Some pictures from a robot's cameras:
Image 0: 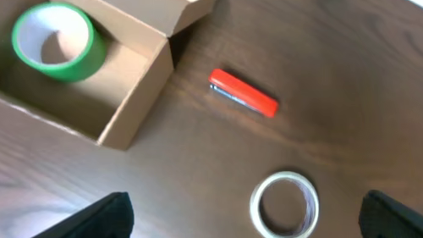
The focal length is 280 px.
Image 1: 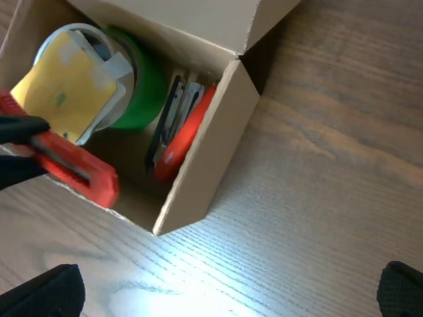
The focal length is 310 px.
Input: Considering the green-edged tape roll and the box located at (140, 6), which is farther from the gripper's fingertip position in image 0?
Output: the green-edged tape roll
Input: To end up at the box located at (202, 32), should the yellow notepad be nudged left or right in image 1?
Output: right
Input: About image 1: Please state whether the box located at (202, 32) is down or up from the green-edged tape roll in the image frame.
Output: up
